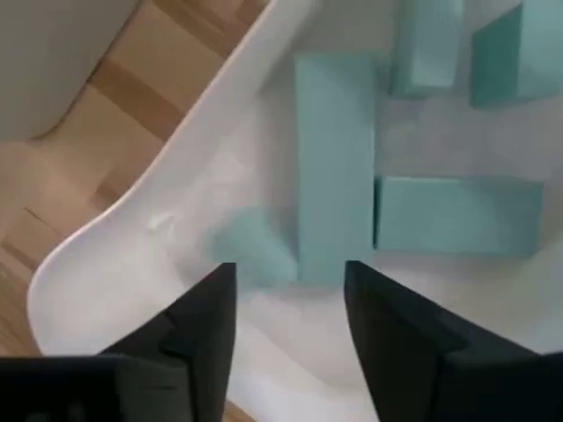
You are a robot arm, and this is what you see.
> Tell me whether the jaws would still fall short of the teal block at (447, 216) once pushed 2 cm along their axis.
Yes
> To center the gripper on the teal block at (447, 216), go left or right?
Right
